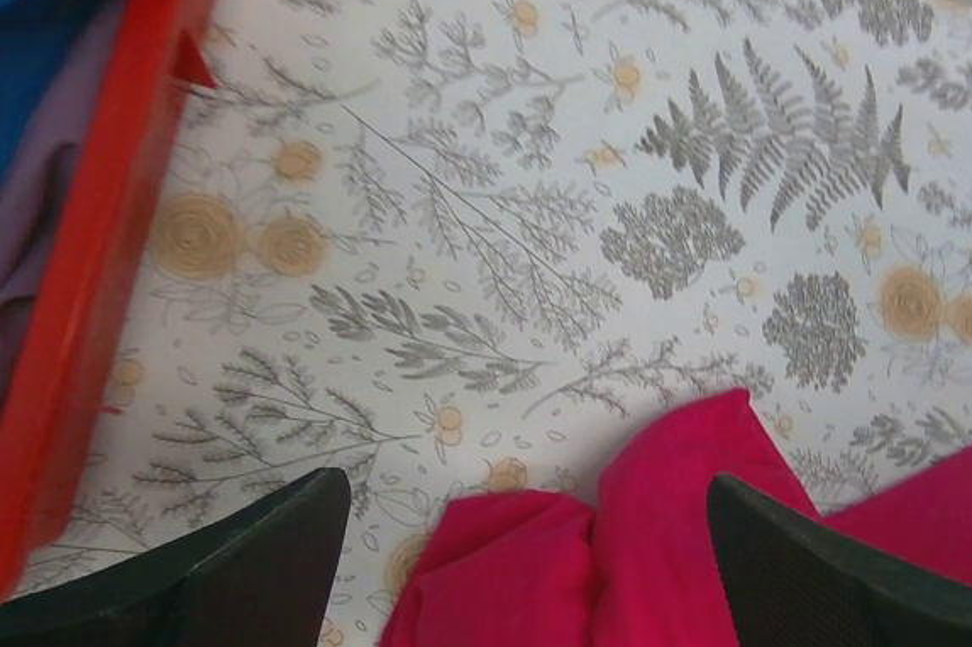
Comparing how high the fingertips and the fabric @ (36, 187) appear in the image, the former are lower.
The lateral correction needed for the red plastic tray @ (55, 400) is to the left.
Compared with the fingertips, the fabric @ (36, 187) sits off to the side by 16 cm left.
